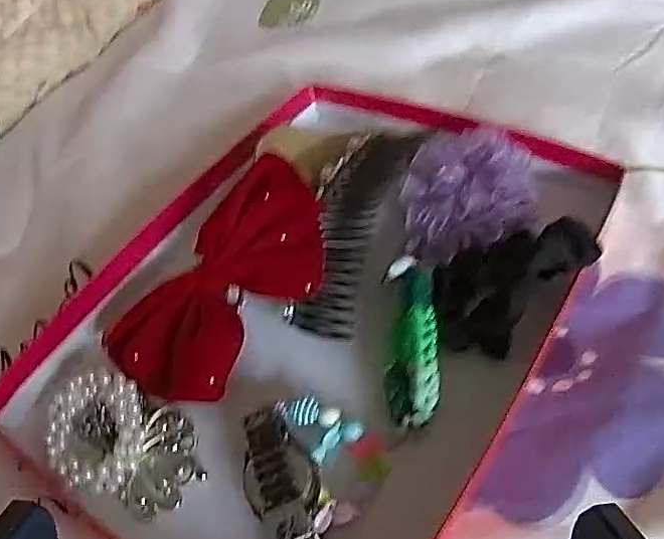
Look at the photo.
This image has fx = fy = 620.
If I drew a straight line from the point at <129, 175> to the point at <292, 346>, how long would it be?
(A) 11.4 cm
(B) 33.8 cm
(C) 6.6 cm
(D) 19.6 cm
(D) 19.6 cm

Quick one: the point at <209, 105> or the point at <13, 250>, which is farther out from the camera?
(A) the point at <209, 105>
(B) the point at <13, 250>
(A) the point at <209, 105>

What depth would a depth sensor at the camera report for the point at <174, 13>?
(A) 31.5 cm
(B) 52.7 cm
(B) 52.7 cm

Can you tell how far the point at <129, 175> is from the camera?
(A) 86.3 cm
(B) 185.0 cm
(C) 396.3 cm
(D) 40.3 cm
(D) 40.3 cm

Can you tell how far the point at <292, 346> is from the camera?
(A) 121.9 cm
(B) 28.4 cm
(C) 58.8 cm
(B) 28.4 cm

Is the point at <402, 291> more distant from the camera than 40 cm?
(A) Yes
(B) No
(B) No

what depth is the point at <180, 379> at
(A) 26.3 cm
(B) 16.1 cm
(A) 26.3 cm

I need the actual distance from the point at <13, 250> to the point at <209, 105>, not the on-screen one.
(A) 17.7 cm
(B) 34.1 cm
(A) 17.7 cm

